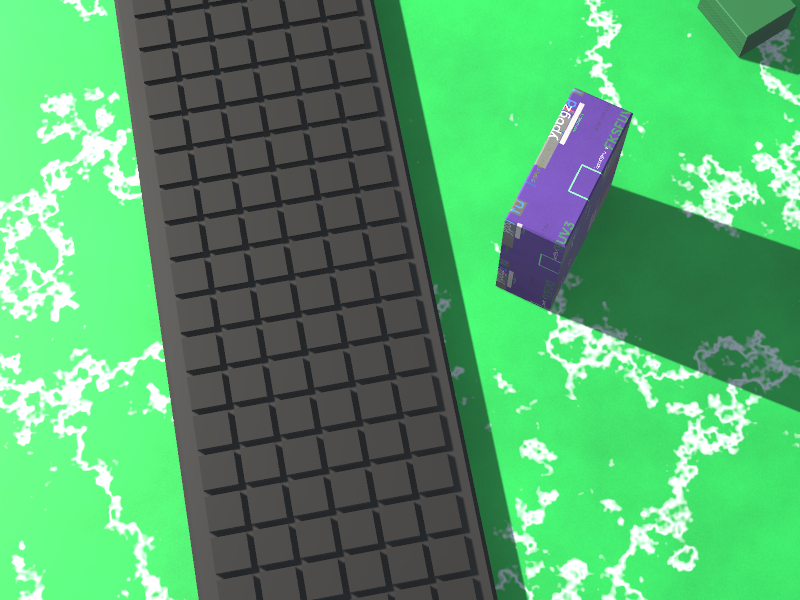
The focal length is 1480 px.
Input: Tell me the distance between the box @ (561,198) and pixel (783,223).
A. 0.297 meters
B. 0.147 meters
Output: B. 0.147 meters
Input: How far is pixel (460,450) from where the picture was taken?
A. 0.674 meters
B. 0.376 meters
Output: A. 0.674 meters
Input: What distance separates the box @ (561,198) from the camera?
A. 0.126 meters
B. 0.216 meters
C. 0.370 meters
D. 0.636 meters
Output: D. 0.636 meters
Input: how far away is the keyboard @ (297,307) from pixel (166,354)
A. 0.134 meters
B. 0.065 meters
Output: B. 0.065 meters
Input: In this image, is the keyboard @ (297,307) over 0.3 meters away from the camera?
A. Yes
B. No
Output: A. Yes
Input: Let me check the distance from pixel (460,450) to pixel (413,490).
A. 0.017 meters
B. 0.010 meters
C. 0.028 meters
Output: C. 0.028 meters
